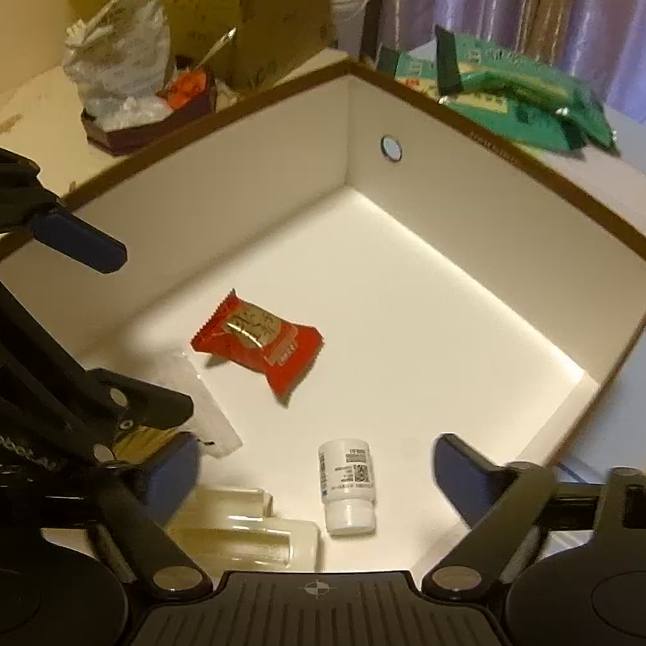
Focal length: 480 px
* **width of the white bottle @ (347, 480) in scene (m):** 0.026
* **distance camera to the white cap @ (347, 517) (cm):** 22.2
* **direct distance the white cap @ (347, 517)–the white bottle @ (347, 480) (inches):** 0.7
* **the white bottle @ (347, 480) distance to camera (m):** 0.228
